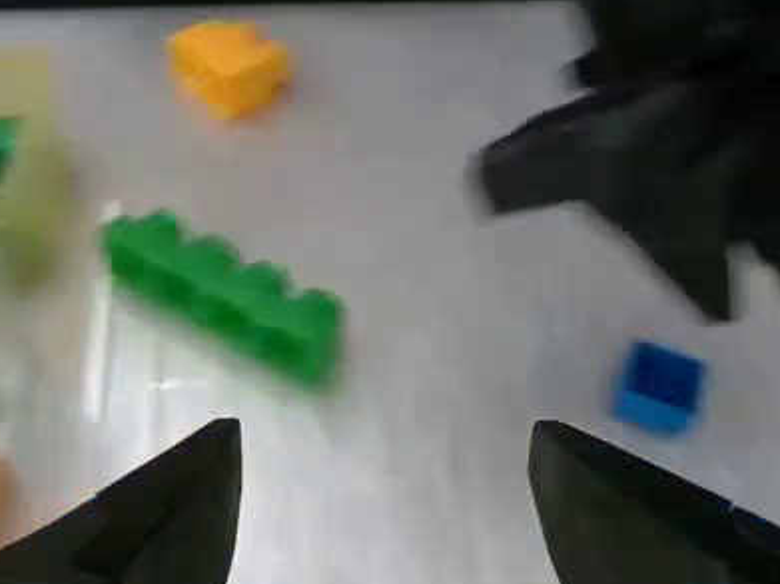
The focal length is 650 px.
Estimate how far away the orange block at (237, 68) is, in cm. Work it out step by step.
True span: about 7.9 cm
Endpoints: (174, 80), (288, 59)
Span in pixels = sqrt((288 - 174)^2 + (80 - 59)^2) = 116 px
Distance = focal length * true span / span in pixels = 650 * 7.9 / 116 = 44.3 cm
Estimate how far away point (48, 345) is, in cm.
31.8
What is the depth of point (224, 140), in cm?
41.0
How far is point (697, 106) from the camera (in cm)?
17.4
